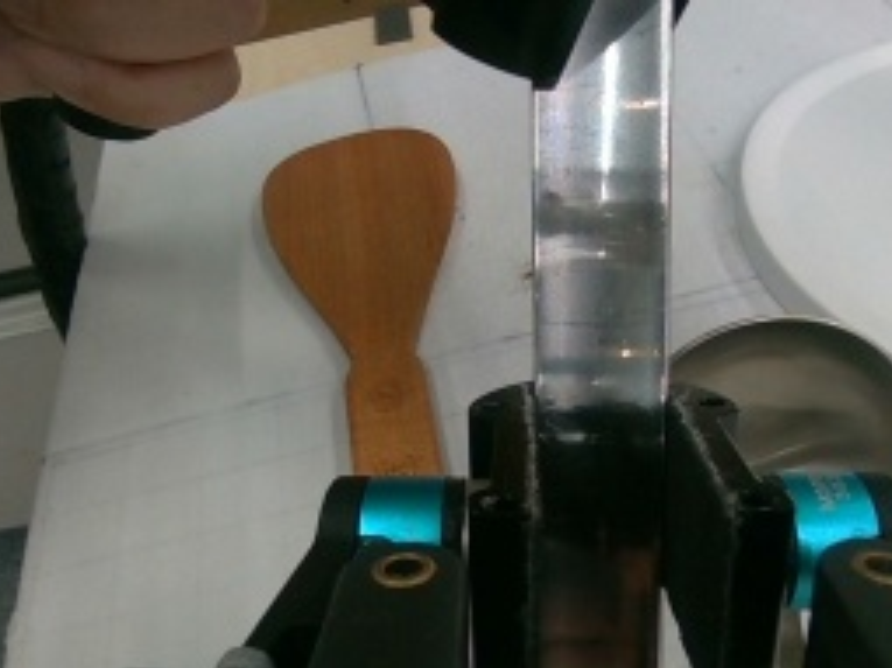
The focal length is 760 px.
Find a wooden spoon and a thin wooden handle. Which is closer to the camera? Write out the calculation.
Wooden spoon: at (362, 194), depth: about 29.1 cm
Thin wooden handle: at (390, 414), depth: about 22.2 cm
Comparison: 22.2 < 29.1
Answer: thin wooden handle
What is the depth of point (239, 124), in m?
0.347
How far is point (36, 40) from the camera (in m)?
0.152
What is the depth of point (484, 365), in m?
0.241
